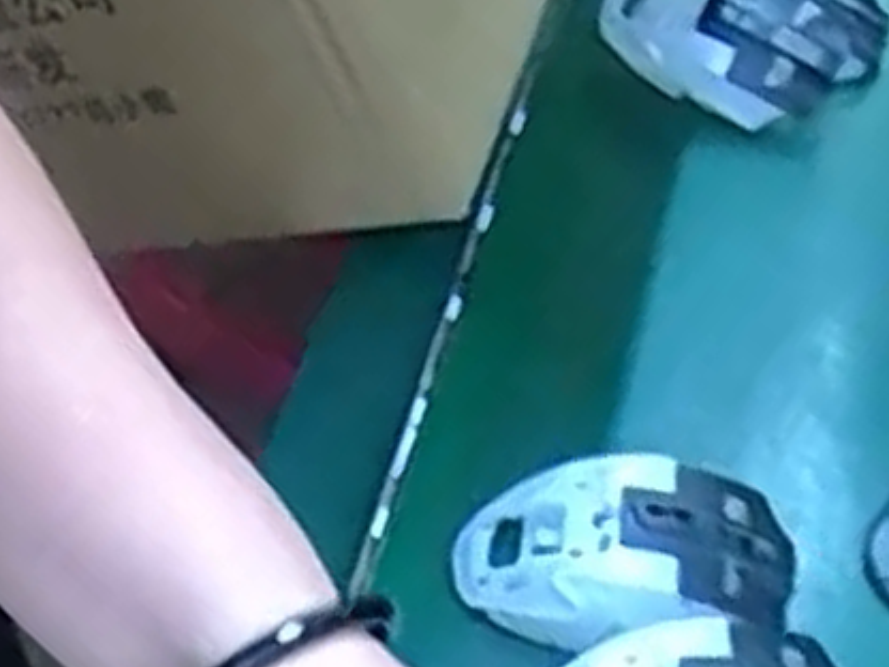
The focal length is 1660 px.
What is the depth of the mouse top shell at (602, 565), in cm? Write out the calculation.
Edge pixels: (449, 574), (784, 530)
Actual size ≈ 11.8 cm
Size in pixels = √((784 − 449)² + (574 − 530)²) = 338 px
Depth = focal length × actual size ÷ size in pixels = 1660 × 11.8 ÷ 338 = 58.0 cm
